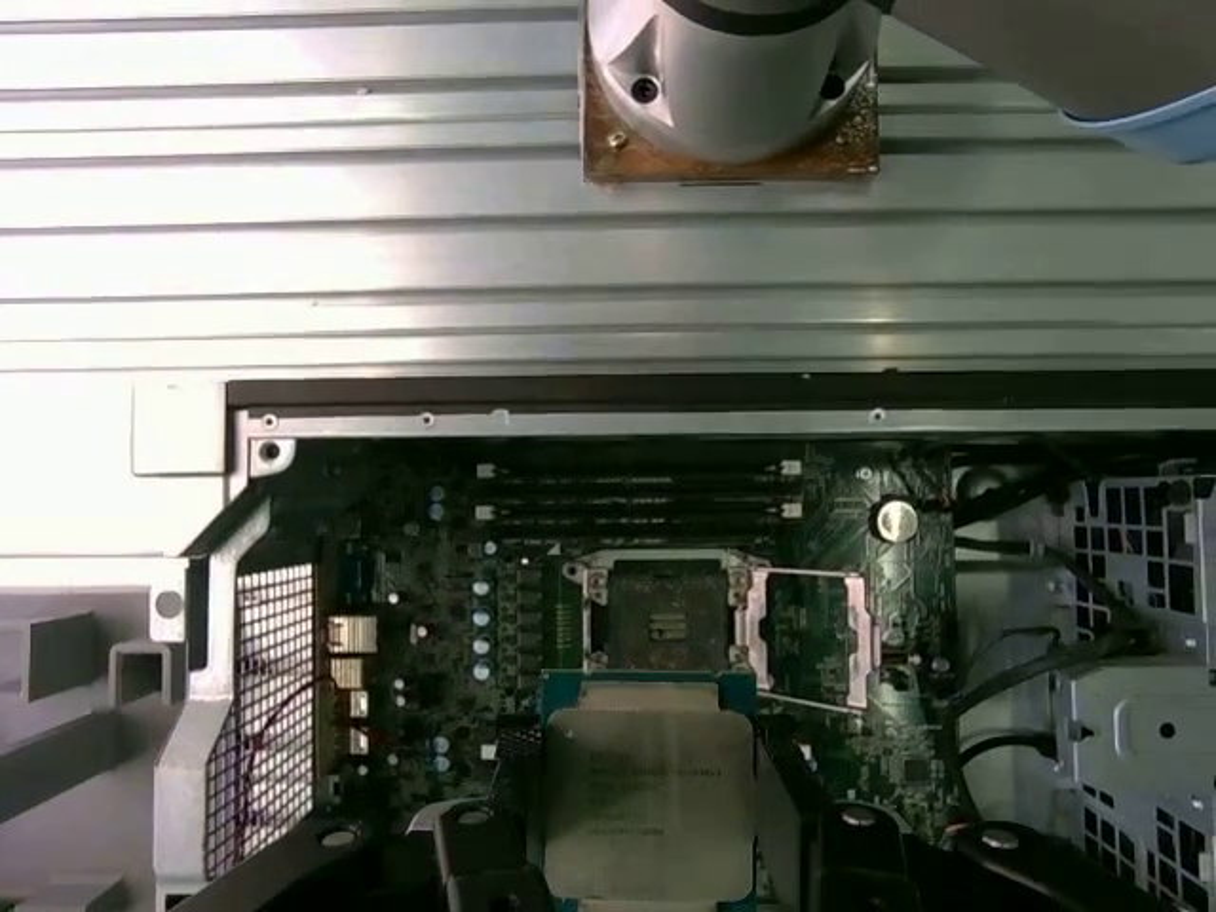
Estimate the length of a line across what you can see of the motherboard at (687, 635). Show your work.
True size ≈ 30.2 cm
Opposite edges: (328, 627), (955, 641)
Apparent size = √((955 - 328)² + (641 - 627)²) = 627 px
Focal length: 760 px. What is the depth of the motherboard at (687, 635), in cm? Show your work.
Depth = focal length × true size / apparent size = 760 × 30.2 / 627 = 36.6 cm
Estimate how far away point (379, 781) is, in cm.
37.2
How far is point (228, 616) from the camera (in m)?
0.25
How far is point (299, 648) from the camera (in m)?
0.33
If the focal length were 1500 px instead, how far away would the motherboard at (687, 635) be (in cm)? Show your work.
Depth = focal length × true size / apparent size = 1500 × 30.2 / 627 = 72.2 cm
